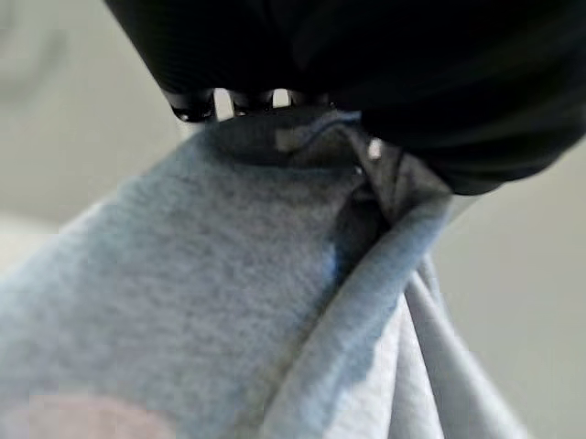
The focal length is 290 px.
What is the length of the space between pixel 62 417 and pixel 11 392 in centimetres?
1.7

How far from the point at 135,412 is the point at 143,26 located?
0.09 metres

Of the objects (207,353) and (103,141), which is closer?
(207,353)

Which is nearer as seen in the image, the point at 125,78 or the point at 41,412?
the point at 41,412

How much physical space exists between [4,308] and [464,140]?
0.12m

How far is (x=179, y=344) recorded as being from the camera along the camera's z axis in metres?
0.08

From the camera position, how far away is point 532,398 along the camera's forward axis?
195 millimetres

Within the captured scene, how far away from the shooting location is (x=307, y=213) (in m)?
0.09

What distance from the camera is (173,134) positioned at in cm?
19.6

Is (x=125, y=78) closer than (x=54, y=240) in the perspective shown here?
No

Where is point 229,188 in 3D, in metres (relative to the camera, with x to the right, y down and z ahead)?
(-0.023, -0.016, 0.095)

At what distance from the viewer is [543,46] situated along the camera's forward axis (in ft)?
0.16

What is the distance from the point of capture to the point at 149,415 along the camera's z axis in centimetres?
7.0

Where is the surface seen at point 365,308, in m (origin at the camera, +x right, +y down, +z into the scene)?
(0.018, 0.020, 0.079)

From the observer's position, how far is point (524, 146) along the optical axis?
0.06 m

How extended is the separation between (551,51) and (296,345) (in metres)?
0.08

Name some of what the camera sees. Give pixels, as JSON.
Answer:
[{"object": "fabric", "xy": [230, 301]}]

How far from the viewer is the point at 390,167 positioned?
0.09 meters
